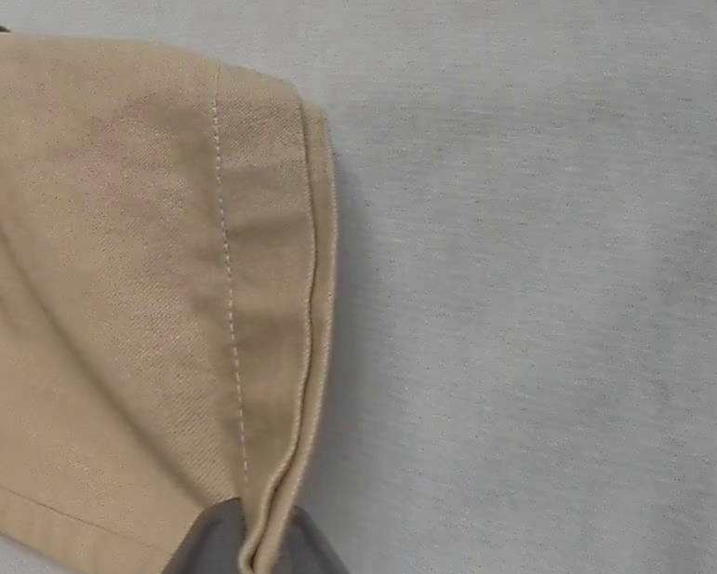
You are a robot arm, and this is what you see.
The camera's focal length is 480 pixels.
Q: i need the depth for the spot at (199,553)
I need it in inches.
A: 2.8 in.
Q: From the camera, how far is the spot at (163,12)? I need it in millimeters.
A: 150 mm.
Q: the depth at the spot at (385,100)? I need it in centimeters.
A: 12.3 cm.
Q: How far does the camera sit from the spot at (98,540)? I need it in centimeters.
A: 10.9 cm.
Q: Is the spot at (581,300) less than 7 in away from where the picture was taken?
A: Yes.
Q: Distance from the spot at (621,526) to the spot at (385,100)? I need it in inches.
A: 4.5 in.
